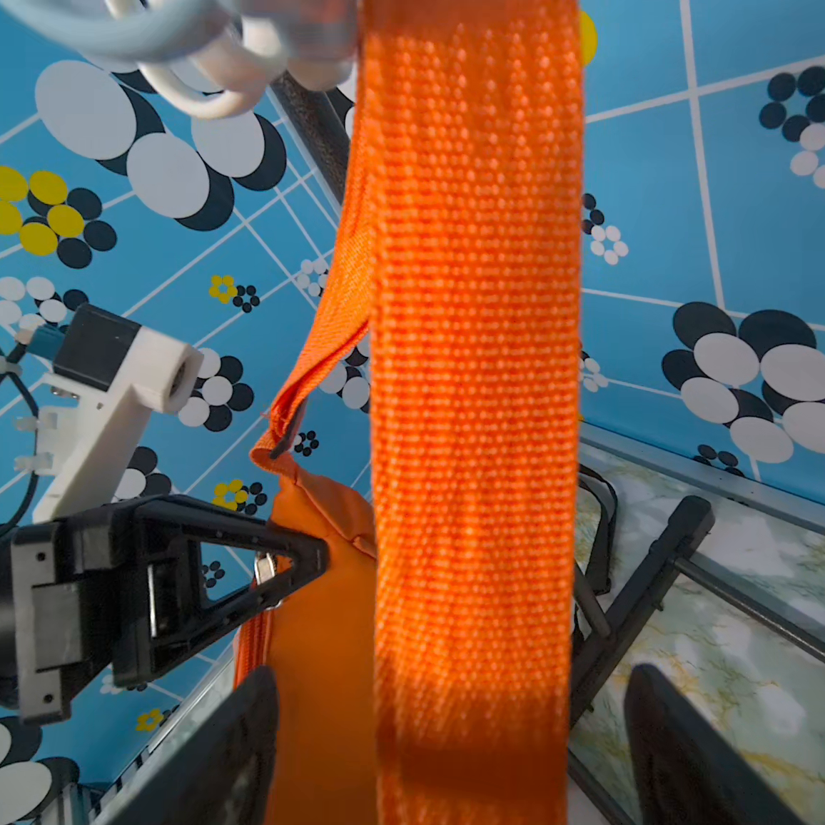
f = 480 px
1. how far away is the orange strap at (x=459, y=239) from the camera in this shot
7.3 cm
2. How far is the orange strap at (x=459, y=239) displaced sideways from the gripper fingers?
0.2 cm right
